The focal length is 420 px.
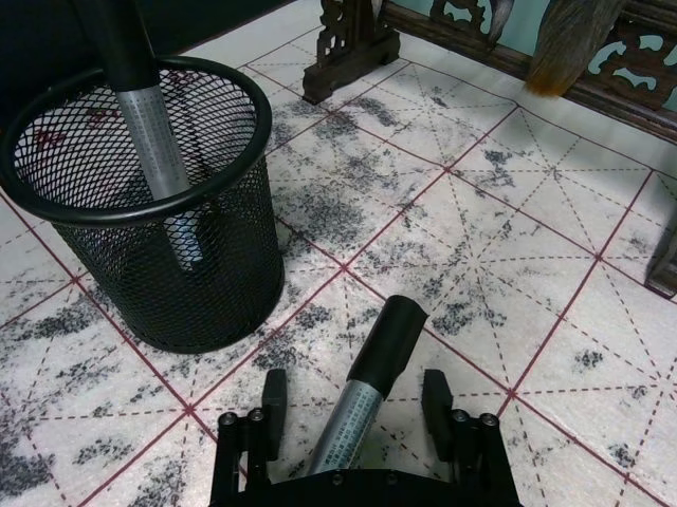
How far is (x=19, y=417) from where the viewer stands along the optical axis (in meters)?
0.173

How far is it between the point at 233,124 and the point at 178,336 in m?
0.096

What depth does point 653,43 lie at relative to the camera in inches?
8.09

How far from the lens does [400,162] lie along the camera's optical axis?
0.903ft

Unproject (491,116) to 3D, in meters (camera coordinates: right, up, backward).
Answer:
(0.115, 0.101, -0.306)

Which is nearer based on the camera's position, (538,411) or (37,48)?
(538,411)

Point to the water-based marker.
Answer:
[365, 395]

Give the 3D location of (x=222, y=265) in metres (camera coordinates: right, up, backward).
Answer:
(-0.043, -0.005, -0.157)

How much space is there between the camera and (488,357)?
0.637 feet

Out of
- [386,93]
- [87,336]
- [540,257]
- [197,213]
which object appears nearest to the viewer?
[197,213]

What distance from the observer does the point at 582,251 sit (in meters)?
0.232

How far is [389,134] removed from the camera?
0.962 feet

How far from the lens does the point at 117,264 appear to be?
14.1 centimetres

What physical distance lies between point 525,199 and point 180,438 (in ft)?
0.748

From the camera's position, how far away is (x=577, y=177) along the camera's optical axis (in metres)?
0.269

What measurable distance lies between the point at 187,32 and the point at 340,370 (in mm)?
353

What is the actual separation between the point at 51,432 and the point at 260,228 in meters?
0.121

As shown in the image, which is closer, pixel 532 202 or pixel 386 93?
pixel 532 202
